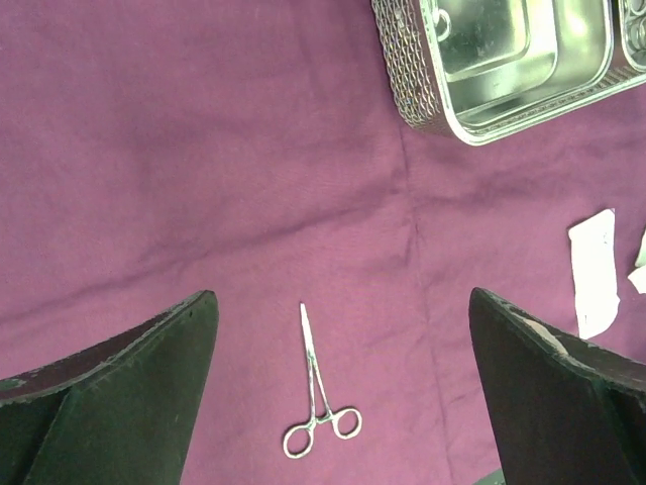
For alignment with the cloth at (x=169, y=152), the direction of travel is left.
The camera is separated from the cloth at (x=169, y=152) by 26 centimeters.
